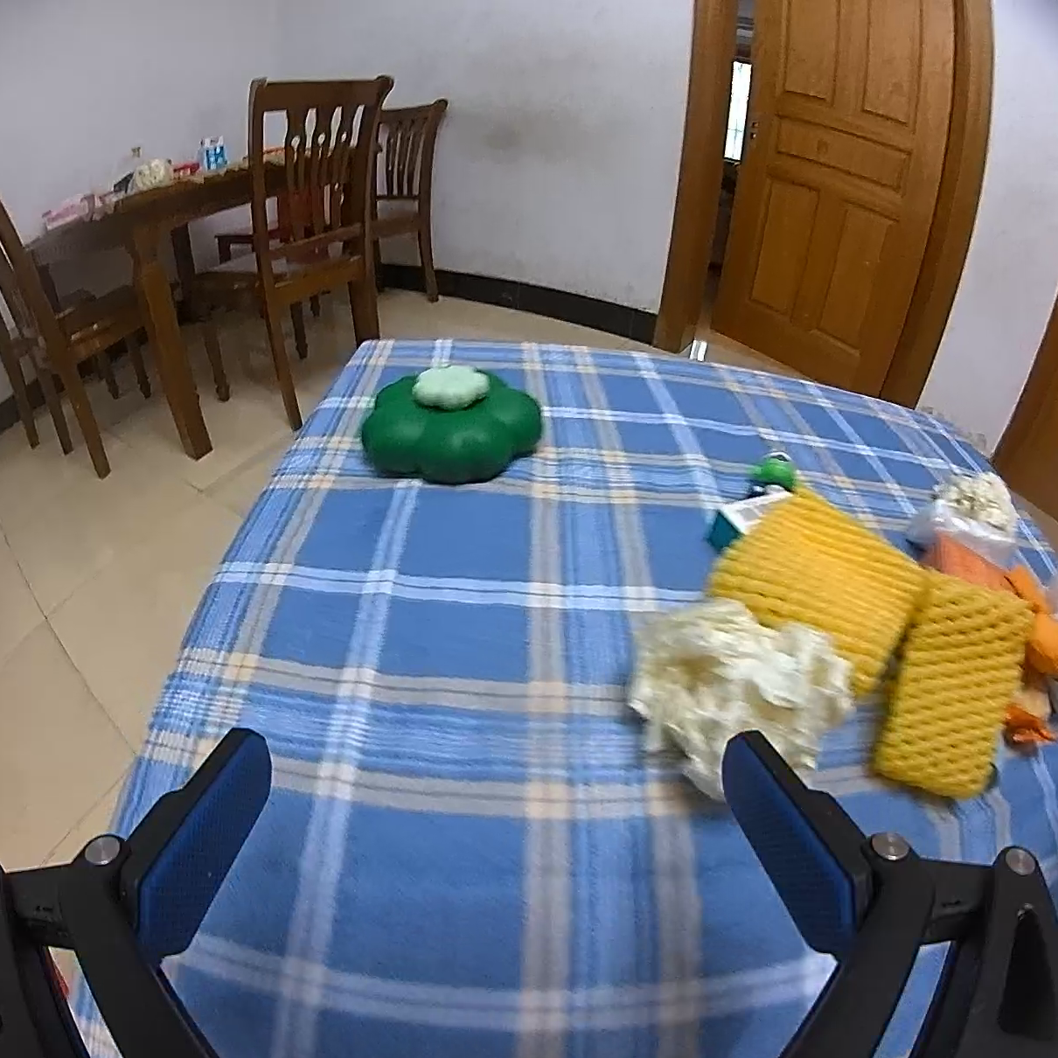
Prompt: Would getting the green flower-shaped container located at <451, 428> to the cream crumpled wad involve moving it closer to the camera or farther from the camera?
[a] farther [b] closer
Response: [b] closer

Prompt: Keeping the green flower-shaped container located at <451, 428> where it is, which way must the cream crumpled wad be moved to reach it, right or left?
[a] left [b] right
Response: [a] left

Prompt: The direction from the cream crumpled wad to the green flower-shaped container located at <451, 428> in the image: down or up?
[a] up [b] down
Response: [a] up

